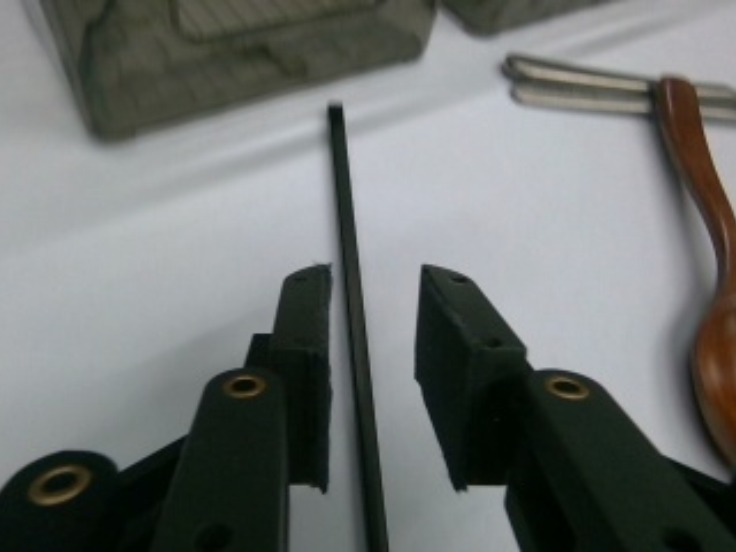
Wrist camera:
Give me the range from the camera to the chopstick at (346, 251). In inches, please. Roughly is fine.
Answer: 6
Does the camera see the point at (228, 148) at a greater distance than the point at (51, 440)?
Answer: yes
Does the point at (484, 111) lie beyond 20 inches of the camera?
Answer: no
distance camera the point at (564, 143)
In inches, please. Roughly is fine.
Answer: 8
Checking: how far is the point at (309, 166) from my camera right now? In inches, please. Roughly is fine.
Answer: 7
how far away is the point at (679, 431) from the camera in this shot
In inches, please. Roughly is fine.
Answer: 6
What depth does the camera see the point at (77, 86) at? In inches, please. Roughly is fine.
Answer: 6
